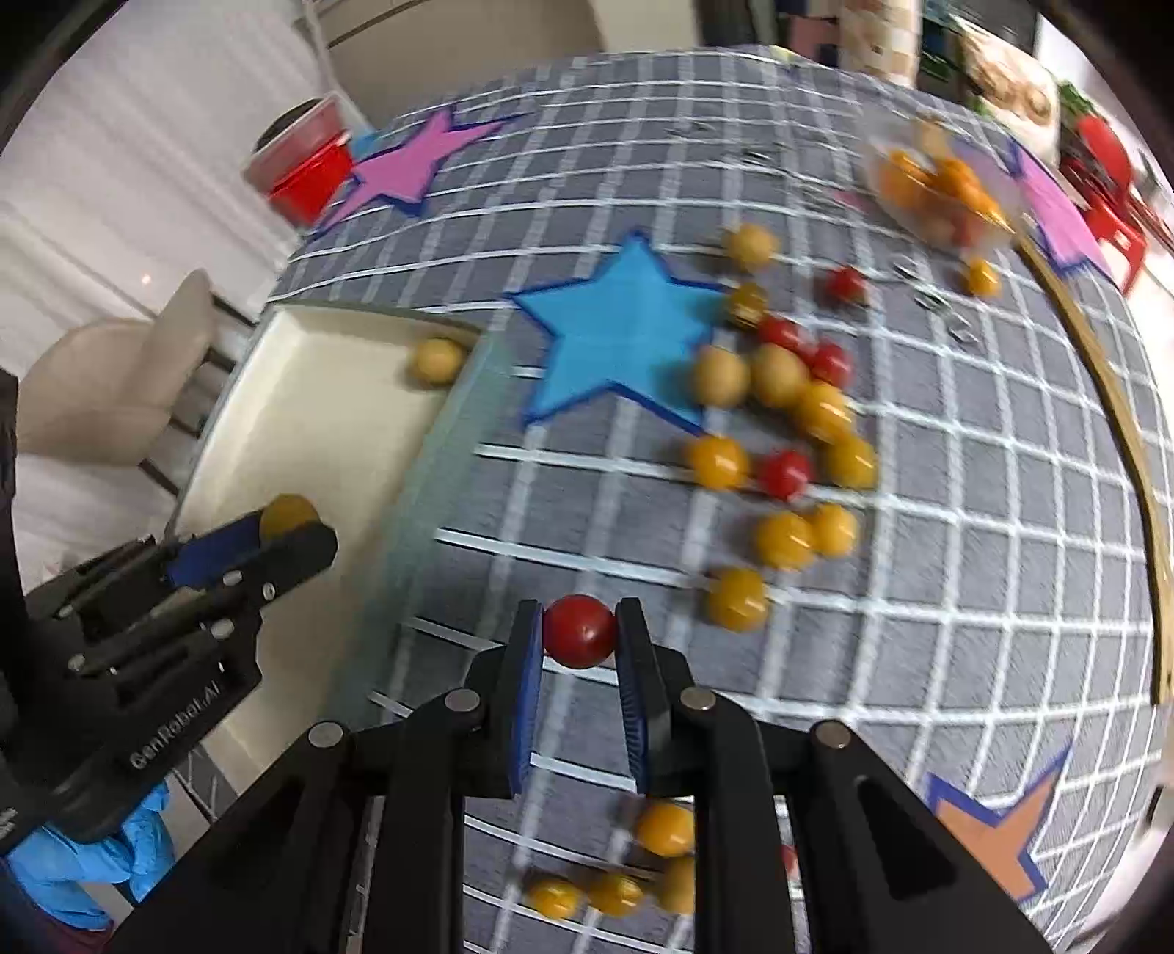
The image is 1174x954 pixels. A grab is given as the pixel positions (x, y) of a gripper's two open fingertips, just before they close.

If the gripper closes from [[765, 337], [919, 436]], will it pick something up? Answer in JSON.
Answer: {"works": false, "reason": "finger_hits_object"}

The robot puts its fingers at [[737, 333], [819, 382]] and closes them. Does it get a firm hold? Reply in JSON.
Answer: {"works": false, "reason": "too_narrow"}

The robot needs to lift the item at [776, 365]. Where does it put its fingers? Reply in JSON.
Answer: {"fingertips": [[766, 434], [800, 323]]}

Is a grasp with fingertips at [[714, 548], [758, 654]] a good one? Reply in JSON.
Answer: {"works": true}

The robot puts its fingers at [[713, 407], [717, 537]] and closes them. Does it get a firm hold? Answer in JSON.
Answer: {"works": false, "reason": "blocked"}

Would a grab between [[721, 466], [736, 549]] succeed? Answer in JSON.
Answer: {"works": false, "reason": "finger_hits_object"}

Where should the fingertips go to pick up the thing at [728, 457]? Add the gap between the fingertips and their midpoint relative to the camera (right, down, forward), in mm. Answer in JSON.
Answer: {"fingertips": [[711, 428], [721, 512]], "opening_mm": 36, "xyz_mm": [56, -13, 174]}

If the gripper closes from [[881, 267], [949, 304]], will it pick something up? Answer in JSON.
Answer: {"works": false, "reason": "misses"}

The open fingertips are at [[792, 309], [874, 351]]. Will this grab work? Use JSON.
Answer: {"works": false, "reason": "misses"}

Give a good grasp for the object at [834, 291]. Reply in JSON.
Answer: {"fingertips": [[806, 279], [884, 316]]}

